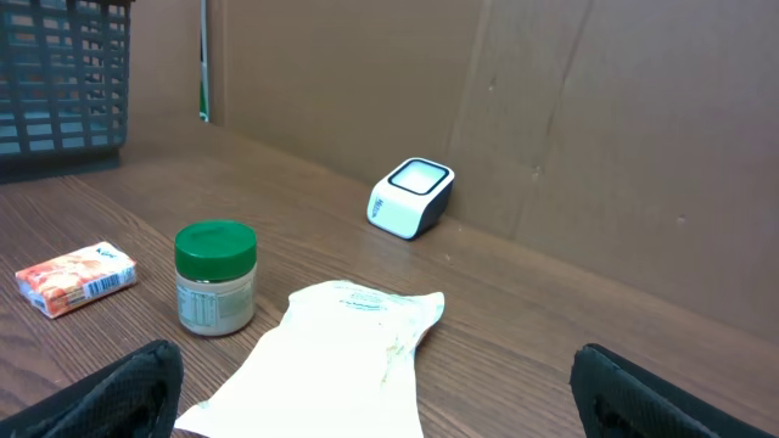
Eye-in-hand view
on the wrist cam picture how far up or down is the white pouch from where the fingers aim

Down 16.0cm.

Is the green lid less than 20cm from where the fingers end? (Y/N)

N.

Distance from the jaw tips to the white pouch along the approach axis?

14.0cm.

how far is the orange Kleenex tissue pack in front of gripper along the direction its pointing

22.6cm.

